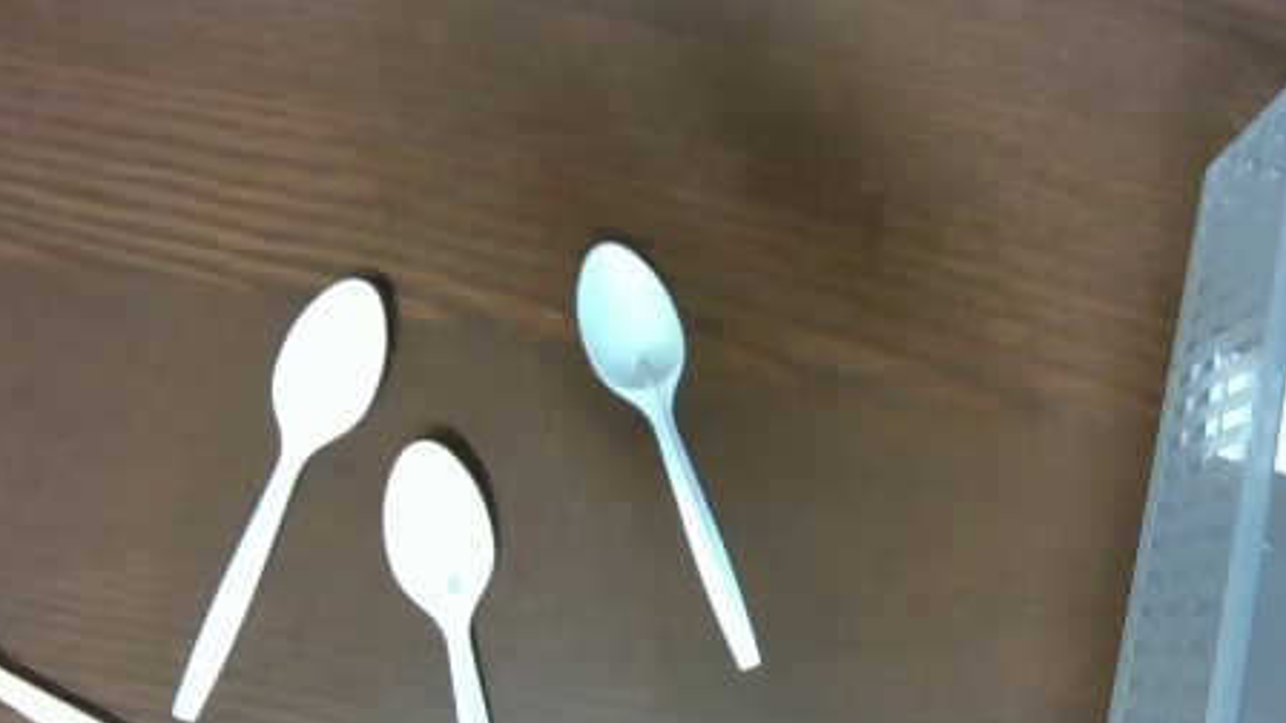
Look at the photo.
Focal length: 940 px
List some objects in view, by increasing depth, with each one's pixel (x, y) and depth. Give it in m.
1. white plastic spoon: [331, 360], 0.346 m
2. white plastic spoon: [630, 325], 0.358 m

